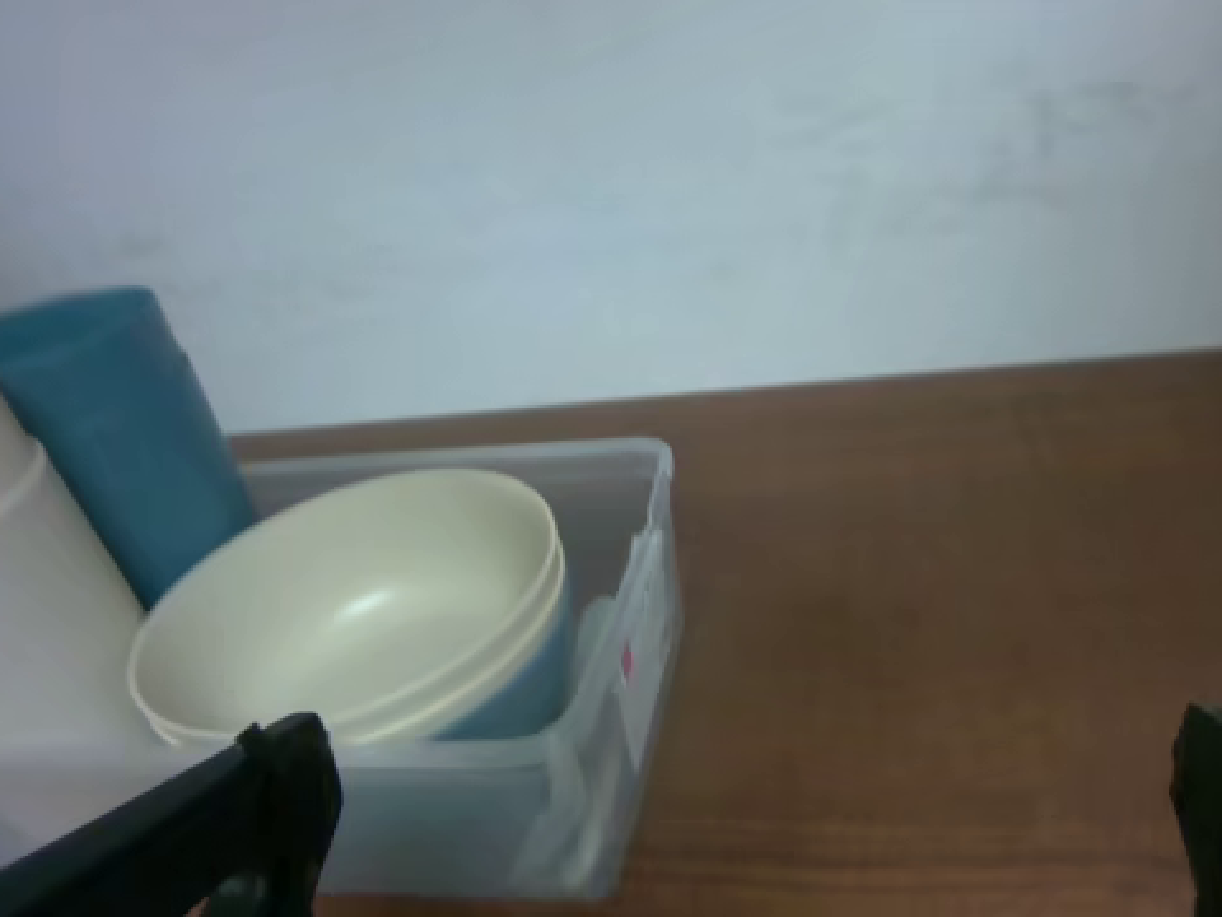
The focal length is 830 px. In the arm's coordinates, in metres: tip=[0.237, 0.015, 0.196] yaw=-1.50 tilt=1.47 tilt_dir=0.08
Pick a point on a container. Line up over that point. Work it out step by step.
Container: pixel (482, 818)
Spot straight below the gripper: below the picture
Gap right in the picture ≈ -0.104 m
Gap up in the picture ≈ 0.111 m
Picture right, in the arm's axes = (cos(yaw), sin(yaw)) = (cos(-1.50), sin(-1.50)) = (0.071, -0.997)
Picture up, in the arm's axes = (-sin(yaw), cos(yaw)) = (0.997, 0.071)
Move = gap right × picture right + gap up × picture up = -0.104 × (0.071, -0.997) + 0.111 × (0.997, 0.071) = (0.103, 0.112) m
New position = tip + move = (0.237, 0.015) + (0.103, 0.112) = (0.340, 0.127) m
Distance to move = √(0.103² + 0.112²) = 0.152 m
Already lined up (within 0.02 m)? 0.152 ≥ 0.02, so no
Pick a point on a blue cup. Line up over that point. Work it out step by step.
Blue cup: pixel (82, 355)
Spot straight below the gripper: below the picture
Gap right in the picture ≈ -0.258 m
Gap up in the picture ≈ 0.230 m
Picture right, in the arm's axes = (cos(yaw), sin(yaw)) = (cos(-1.50), sin(-1.50)) = (0.071, -0.997)
Picture up, in the arm's axes = (-sin(yaw), cos(yaw)) = (0.997, 0.071)
Move = gap right × picture right + gap up × picture up = -0.258 × (0.071, -0.997) + 0.230 × (0.997, 0.071) = (0.211, 0.274) m
New position = tip + move = (0.237, 0.015) + (0.211, 0.274) = (0.448, 0.289) m
Distance to move = √(0.211² + 0.274²) = 0.346 m
Already lined up (within 0.02 m)? 0.346 ≥ 0.02, so no
